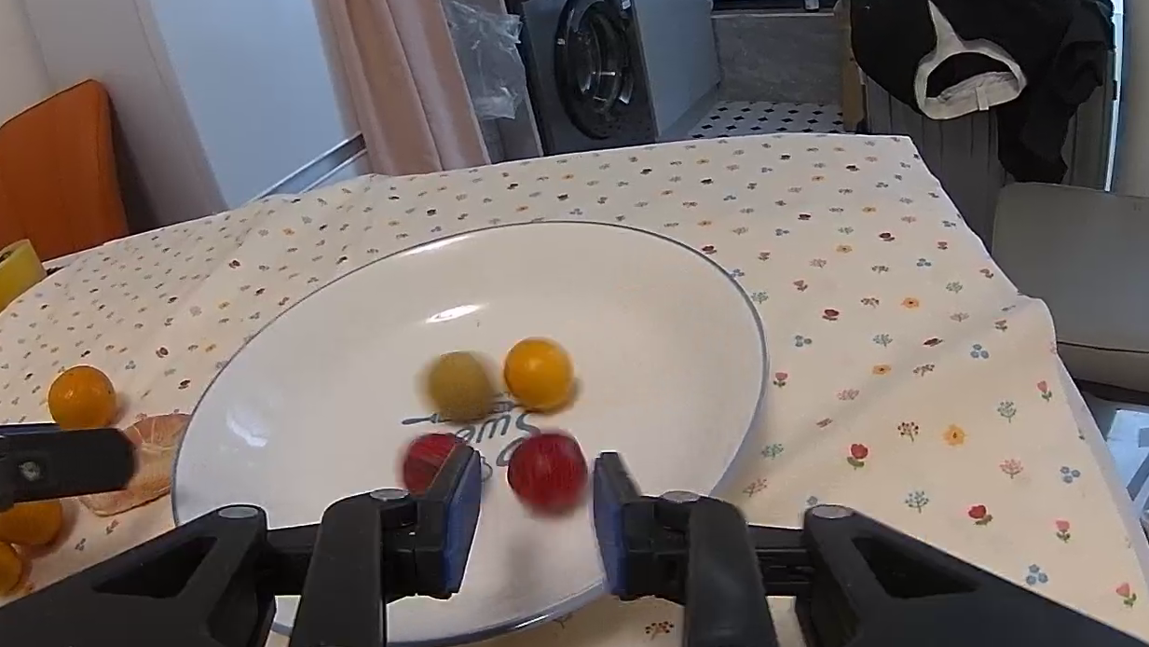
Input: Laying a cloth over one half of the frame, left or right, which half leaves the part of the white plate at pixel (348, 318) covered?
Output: left
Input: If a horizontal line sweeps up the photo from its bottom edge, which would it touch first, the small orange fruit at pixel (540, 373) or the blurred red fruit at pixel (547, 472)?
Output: the blurred red fruit
